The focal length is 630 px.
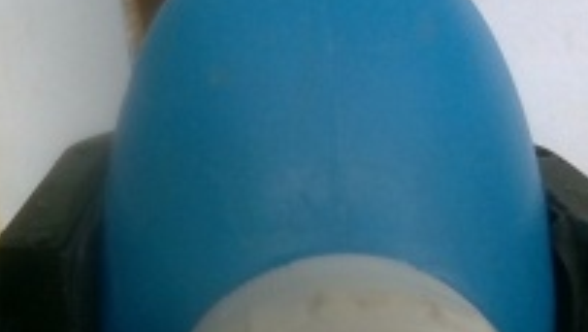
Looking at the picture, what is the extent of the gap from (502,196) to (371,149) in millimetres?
19

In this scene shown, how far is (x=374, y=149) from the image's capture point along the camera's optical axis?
0.074 m

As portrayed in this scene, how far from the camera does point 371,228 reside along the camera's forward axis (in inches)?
2.80

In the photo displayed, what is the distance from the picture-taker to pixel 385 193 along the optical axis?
73 mm

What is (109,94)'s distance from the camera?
16.10 inches

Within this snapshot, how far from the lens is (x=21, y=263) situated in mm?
72

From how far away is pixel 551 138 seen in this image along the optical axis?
1.379 ft

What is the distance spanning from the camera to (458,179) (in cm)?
7.7

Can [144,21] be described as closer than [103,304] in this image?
No

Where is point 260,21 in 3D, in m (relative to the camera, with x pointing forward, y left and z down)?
(0.081, 0.004, -0.019)

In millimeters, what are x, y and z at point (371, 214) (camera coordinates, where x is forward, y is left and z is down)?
(72, -8, 5)

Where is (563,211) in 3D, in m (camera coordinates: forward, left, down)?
(0.087, -0.035, 0.006)

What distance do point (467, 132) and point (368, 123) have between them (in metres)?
0.013

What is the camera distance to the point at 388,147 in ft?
0.245

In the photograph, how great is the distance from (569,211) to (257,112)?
0.142 ft

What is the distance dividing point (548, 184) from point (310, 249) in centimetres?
4.1

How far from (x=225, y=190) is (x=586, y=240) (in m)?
0.046

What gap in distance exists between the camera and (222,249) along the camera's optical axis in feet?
0.233

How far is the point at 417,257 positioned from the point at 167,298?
2.9 cm

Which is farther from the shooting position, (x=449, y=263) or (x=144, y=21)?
(x=144, y=21)
